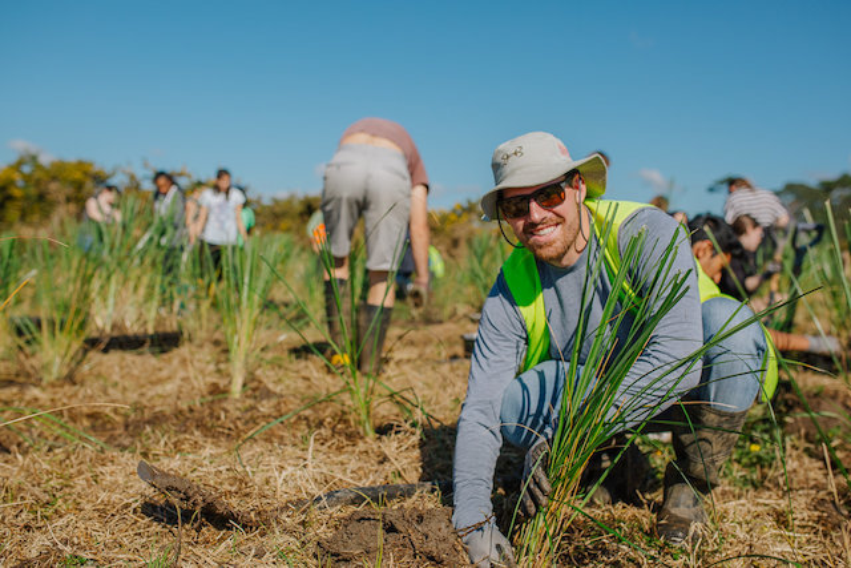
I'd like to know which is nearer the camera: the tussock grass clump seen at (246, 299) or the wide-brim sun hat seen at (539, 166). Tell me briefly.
Going with the wide-brim sun hat.
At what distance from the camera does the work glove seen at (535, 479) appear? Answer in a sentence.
It's about 1.44 meters away.
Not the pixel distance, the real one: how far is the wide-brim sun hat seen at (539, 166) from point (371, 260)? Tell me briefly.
Just about 1.35 meters.
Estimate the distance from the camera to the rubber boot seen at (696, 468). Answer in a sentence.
It's 1.75 meters away.
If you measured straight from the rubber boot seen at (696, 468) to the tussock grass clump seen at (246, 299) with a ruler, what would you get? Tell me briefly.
Around 1.76 meters, point to point.
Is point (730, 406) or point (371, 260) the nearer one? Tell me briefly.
Point (730, 406).
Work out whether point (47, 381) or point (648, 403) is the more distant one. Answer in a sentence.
My answer is point (47, 381).
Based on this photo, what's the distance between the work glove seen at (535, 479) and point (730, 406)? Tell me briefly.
About 0.60 meters, straight-line.
